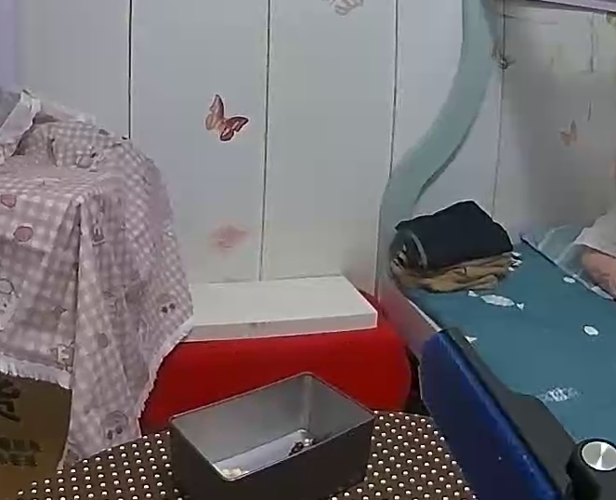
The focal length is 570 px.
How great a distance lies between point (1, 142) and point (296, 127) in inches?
33.56

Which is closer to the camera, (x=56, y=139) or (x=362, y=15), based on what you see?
(x=56, y=139)

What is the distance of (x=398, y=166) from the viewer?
179.6cm

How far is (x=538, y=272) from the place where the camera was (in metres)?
1.743

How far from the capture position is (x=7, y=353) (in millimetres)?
846

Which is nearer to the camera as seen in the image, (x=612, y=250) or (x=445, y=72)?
(x=612, y=250)

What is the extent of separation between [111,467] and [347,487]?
20.6 cm

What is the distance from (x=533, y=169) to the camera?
1922mm

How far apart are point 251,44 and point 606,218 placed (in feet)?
4.005

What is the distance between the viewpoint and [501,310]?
1.501 meters

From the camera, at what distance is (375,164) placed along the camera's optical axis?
1.788 metres

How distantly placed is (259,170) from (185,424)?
51.77 inches

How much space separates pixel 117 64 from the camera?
150.8cm

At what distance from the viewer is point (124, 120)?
1562 millimetres

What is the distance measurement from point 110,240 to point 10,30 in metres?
0.802

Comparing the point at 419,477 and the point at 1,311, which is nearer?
the point at 419,477

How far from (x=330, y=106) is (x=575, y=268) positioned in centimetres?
95.4

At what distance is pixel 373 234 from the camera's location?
1.859 metres

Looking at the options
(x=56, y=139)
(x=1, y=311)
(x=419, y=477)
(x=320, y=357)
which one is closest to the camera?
(x=419, y=477)

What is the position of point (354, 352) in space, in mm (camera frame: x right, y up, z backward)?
(131, -278, -1547)

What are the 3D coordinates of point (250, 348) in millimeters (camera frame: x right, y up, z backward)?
(-143, -257, -1471)

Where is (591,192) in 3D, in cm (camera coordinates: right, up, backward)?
(109.7, 18.1, -201.0)

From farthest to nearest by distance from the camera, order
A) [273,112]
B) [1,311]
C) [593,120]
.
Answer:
[593,120] → [273,112] → [1,311]
